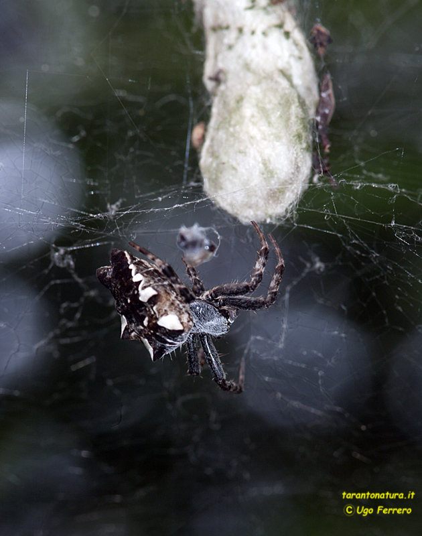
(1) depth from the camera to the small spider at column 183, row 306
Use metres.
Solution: Around 0.029 metres.
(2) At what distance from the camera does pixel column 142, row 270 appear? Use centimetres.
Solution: It's roughly 2.7 centimetres from the lens.
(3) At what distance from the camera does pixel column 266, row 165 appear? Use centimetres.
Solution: It's about 2.9 centimetres away.
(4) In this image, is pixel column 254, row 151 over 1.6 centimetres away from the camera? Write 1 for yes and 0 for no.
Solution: 1
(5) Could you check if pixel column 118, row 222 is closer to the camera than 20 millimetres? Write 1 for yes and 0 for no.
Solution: 0
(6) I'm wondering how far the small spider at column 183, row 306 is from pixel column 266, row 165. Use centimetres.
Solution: Close to 1.3 centimetres.
